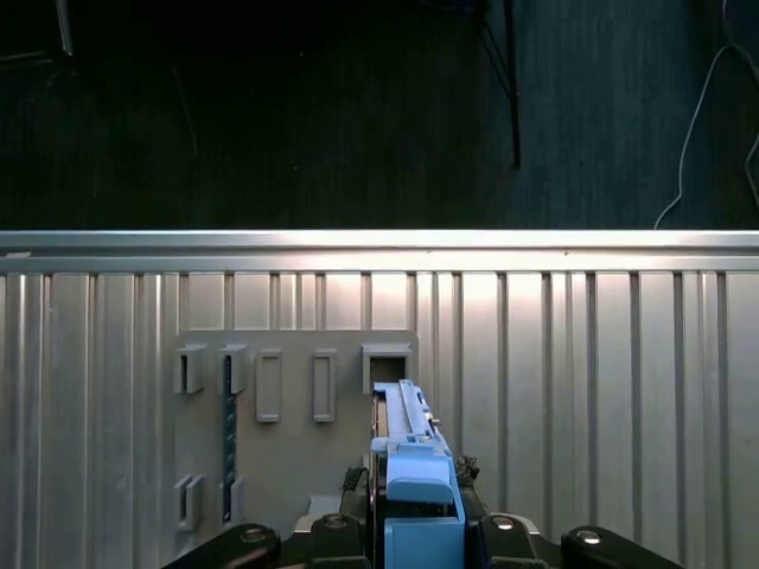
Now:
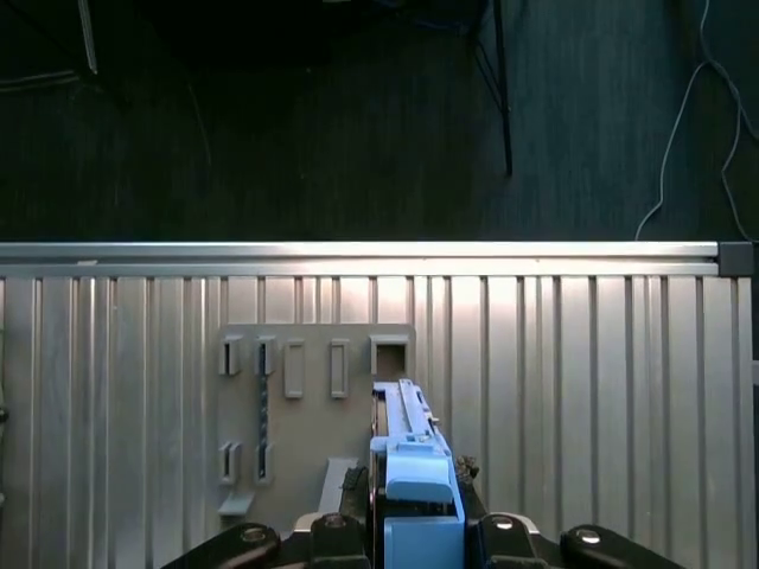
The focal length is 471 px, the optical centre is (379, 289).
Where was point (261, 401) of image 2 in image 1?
[227, 426]
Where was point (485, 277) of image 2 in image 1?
[503, 274]
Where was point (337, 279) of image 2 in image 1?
[322, 275]
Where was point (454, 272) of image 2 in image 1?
[465, 266]
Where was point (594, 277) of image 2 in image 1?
[636, 273]
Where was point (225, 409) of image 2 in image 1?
[185, 435]
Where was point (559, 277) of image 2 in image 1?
[593, 274]
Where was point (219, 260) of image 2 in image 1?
[180, 252]
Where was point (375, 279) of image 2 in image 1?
[368, 275]
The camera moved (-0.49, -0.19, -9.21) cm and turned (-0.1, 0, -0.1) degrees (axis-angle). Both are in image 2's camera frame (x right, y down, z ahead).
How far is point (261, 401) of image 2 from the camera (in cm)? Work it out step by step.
Same point in image 1: (227, 426)
Lens distortion: small
Without the rotation = (227, 426) rotated by (0.1, 0, 0.1) degrees = (227, 425)
Disparity in x = 227 - 261 = -34 px
Pixels from centre = 227 - 379 = -152 px
Depth = (focal length * move right - pixels from centre * move ahead) / disparity = (471 * (-0.49) - (-152) * (-9.21)) / (-34) = (-230.79 - 1399.92) / (-34) = -1630.71 / (-34) = 48.0 cm
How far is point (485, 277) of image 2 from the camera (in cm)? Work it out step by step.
Same point in image 1: (503, 274)
Lens distortion: small
Without the rotation = (503, 274) rotated by (0.1, 0, 0.1) degrees = (503, 273)
Disparity in x = 503 - 485 = 18 px
Pixels from centre = 503 - 379 = 124 px
Depth = (focal length * move right - pixels from centre * move ahead) / disparity = (471 * (-0.49) - 124 * (-9.21)) / 18 = (-230.79 - (-1142.04)) / 18 = 911.25 / 18 = 50.6 cm
